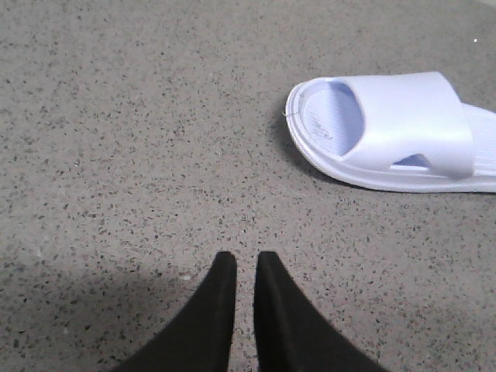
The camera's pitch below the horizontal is 55°.
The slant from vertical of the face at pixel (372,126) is 76°.
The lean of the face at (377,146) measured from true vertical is 54°.
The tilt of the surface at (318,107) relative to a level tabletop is 12°.
